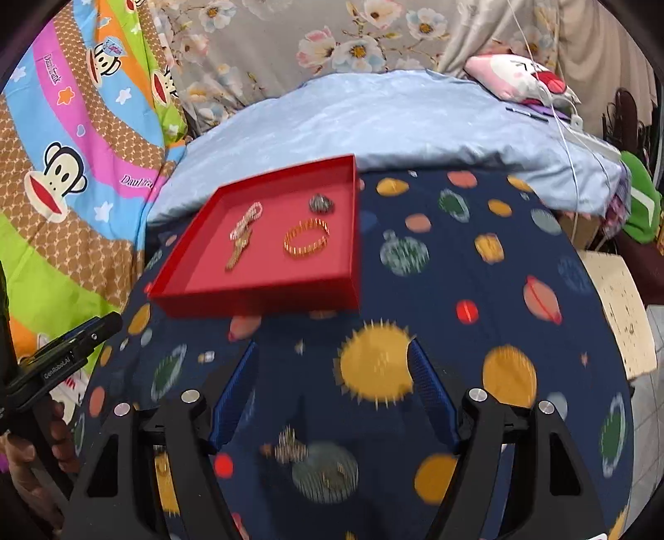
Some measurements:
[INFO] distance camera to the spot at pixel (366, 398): 0.18 m
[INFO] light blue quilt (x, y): (373, 121)
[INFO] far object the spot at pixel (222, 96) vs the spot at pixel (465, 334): the spot at pixel (222, 96)
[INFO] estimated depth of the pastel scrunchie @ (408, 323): not visible
